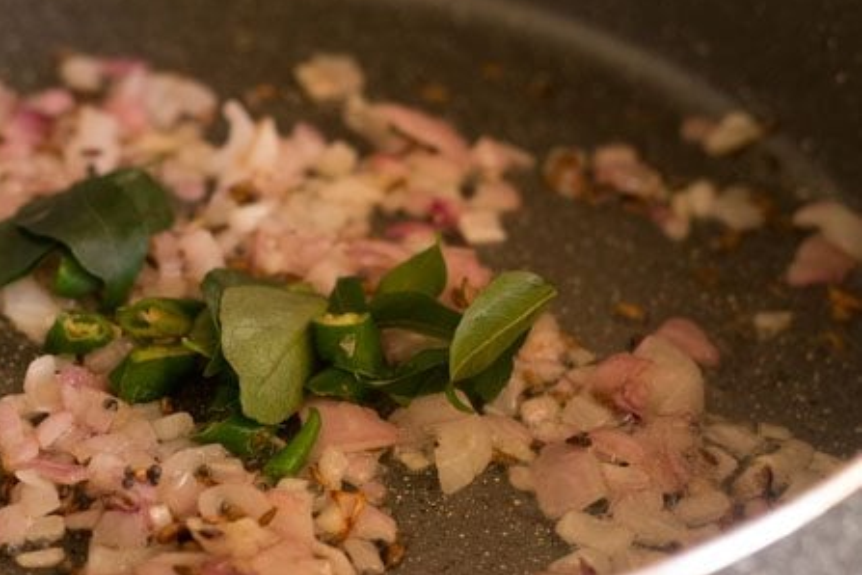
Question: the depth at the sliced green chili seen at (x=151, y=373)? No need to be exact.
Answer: 36cm

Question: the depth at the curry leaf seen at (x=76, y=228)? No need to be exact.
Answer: 38cm

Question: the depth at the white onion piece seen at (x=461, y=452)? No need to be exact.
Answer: 36cm

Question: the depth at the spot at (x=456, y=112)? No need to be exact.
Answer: 43cm

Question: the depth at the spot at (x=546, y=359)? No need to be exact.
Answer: 38cm

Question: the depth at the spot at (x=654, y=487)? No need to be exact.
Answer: 35cm

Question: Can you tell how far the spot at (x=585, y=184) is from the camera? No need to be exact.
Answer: 41cm

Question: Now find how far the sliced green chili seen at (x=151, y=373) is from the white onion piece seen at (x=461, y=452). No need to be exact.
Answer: 5cm

